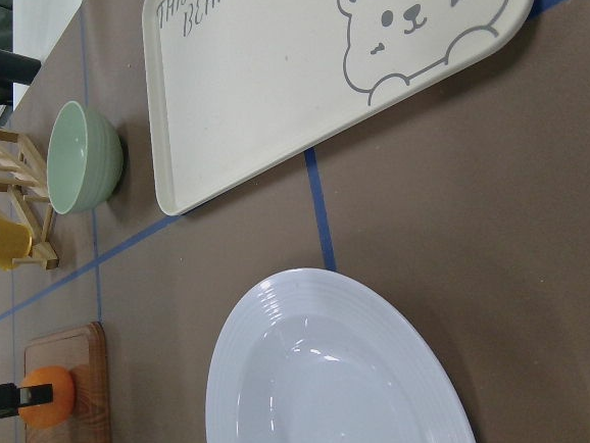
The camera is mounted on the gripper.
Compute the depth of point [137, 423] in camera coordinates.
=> 0.516 m
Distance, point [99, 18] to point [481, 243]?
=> 0.616 m
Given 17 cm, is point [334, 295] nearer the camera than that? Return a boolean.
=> false
